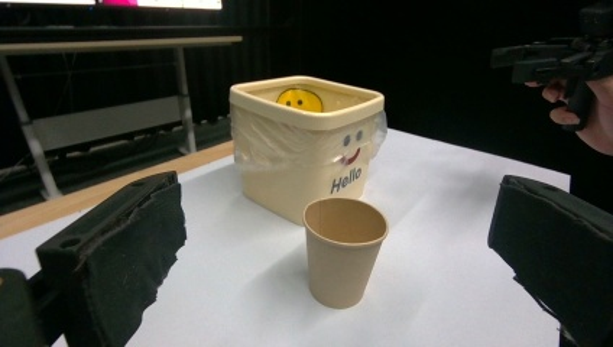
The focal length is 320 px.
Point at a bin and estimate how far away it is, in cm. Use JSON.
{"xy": [310, 125], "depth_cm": 32.6}
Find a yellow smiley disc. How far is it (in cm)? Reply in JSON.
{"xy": [301, 99], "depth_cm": 49.6}
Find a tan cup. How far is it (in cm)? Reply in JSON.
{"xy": [346, 224], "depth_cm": 31.5}
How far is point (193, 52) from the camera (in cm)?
222.4
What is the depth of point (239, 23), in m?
2.37
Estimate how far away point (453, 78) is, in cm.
102.1
